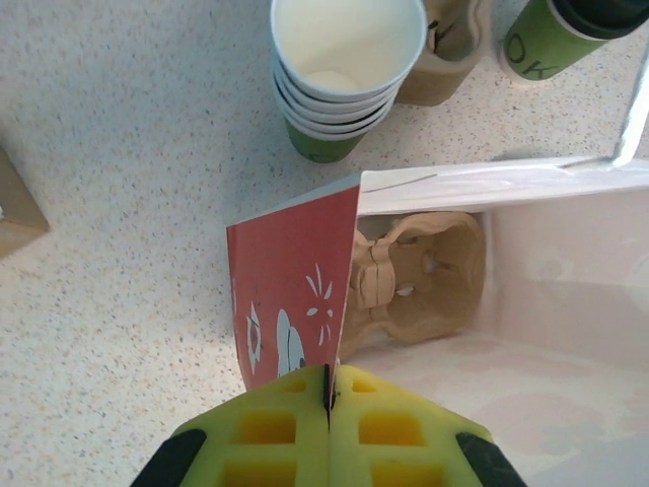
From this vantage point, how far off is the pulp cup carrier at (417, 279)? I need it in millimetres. 354 millimetres or so.
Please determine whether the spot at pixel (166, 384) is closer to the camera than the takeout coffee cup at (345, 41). No
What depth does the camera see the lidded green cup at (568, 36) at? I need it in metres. I'd estimate 0.321 metres.
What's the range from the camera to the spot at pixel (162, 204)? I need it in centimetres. Depth: 36.9 centimetres.
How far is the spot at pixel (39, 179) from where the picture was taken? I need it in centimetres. I'd say 36.2 centimetres.
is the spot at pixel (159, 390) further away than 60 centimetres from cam No
